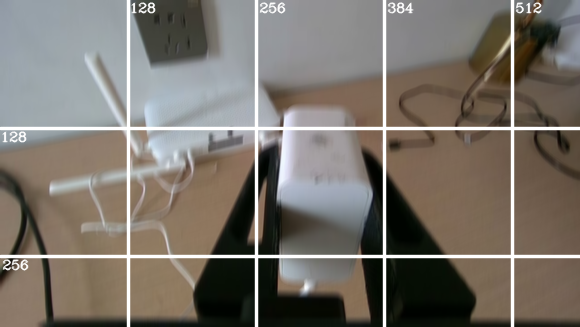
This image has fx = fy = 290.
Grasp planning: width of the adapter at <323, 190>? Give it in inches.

1.2

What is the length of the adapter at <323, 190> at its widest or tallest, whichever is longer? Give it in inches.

2.8

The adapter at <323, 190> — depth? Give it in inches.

3.6

